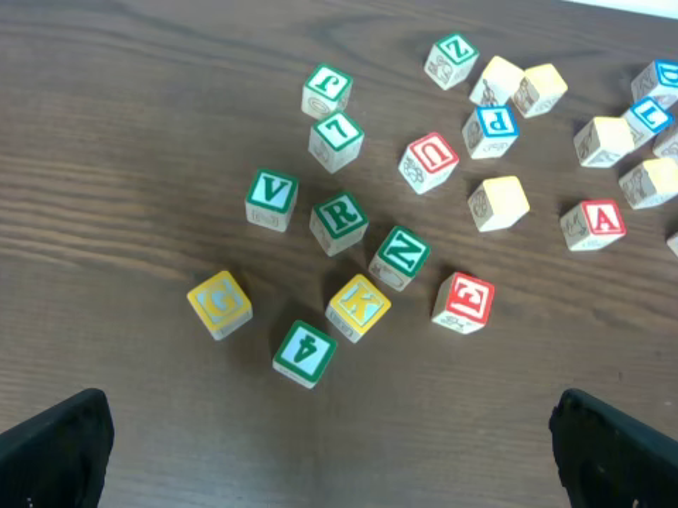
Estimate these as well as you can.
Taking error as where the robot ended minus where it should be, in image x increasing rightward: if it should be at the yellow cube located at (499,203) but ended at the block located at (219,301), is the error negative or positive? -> Negative.
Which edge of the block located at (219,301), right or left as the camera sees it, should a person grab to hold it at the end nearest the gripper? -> Right.
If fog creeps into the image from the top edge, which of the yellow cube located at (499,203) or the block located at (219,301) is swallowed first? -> The yellow cube.
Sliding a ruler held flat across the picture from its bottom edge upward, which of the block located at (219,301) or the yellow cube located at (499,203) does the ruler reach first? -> The block.
